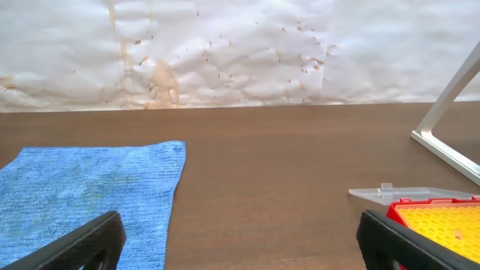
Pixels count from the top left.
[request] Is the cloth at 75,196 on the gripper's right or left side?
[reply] left
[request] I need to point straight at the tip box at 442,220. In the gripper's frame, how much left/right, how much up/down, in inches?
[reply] 7.6 right, then 4.0 down
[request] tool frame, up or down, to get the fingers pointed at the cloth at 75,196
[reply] down
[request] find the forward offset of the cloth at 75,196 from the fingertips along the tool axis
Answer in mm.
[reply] 181
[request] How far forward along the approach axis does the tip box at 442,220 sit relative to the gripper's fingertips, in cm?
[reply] 11.3
